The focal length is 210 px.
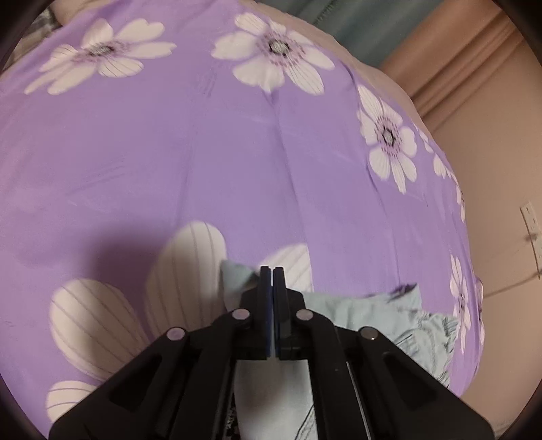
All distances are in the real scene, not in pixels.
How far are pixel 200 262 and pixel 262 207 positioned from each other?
0.067m

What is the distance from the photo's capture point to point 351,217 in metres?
0.220

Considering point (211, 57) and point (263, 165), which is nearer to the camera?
point (263, 165)

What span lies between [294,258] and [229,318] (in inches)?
3.60

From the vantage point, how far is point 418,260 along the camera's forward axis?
10.57 inches

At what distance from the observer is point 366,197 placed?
25.7cm

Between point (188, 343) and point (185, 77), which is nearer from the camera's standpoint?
point (188, 343)

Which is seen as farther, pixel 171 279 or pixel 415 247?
pixel 415 247

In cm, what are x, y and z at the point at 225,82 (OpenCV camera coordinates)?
(-6.3, -18.9, 23.1)

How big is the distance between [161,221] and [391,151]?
1.421ft

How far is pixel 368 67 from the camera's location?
28.99 inches

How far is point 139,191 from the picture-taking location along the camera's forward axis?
0.123 metres

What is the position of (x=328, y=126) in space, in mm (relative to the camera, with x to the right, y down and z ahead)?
(86, -144, 283)

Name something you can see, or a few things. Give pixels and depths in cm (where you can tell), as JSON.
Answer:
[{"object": "pinkish wall", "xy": [491, 202]}, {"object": "bed", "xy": [236, 152], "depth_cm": 18.0}, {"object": "socket", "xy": [530, 216]}]

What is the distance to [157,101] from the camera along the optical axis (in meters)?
0.165

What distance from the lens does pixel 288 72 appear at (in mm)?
287

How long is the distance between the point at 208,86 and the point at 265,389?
0.297 metres

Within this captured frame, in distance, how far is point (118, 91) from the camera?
5.74 inches
